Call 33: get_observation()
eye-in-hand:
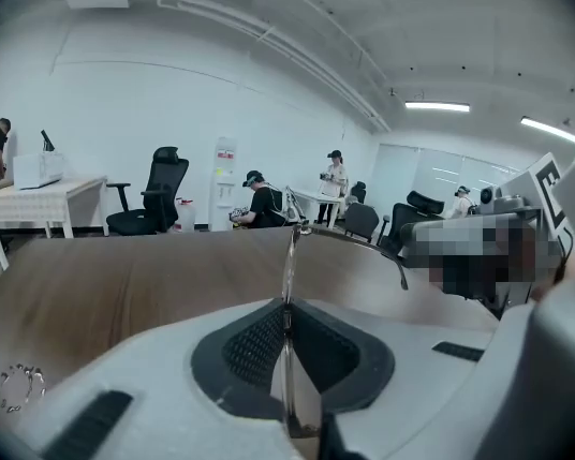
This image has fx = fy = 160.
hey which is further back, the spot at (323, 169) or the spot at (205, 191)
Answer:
spot at (323, 169)
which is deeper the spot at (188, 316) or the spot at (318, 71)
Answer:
spot at (318, 71)
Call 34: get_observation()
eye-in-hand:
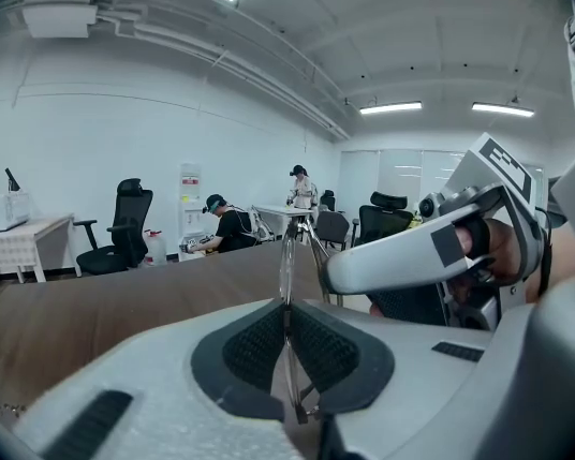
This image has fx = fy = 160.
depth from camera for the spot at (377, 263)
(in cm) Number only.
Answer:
9
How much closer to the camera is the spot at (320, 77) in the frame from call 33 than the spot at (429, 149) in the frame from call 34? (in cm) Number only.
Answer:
81
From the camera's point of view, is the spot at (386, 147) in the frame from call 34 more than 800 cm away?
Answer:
nope
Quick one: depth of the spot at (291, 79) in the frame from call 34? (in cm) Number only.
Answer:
245
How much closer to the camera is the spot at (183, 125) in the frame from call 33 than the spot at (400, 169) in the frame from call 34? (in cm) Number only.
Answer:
177
